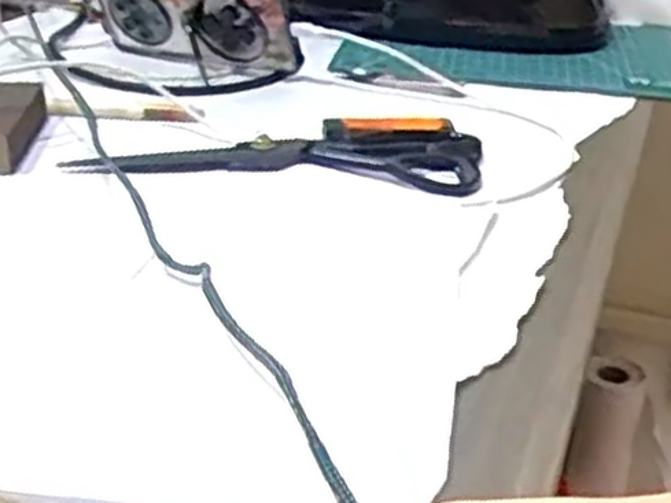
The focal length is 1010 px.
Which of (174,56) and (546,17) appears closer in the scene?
(174,56)

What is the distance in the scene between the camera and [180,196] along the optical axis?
59.9 centimetres

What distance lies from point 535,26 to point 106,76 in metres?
0.376

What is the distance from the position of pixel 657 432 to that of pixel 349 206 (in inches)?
23.46

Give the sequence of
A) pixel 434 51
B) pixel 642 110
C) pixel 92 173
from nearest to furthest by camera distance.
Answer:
pixel 92 173 → pixel 642 110 → pixel 434 51

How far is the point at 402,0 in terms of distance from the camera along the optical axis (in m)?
0.829

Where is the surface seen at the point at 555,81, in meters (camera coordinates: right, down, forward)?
(0.170, -0.132, 0.776)

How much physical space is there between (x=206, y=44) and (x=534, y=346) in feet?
1.328

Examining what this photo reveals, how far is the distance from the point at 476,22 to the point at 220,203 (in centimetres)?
34.6

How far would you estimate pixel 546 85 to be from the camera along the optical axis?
76.8cm

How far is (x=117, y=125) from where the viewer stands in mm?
647

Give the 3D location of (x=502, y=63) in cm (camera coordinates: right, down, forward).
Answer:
(13.8, -15.4, 82.3)

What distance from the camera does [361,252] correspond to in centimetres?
65.0

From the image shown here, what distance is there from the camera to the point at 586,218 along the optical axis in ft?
1.799

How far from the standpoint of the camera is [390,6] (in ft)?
2.714

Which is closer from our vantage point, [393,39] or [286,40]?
[286,40]

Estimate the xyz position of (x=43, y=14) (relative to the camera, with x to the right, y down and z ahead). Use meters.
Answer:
(-0.253, -0.205, 0.868)

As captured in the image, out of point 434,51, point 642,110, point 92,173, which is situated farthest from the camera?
point 434,51

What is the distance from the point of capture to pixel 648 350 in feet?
3.469

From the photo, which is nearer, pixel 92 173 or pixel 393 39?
pixel 92 173

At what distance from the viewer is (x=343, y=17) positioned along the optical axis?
32.56 inches

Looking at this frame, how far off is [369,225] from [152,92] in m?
0.187

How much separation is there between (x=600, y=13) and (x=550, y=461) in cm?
61.0
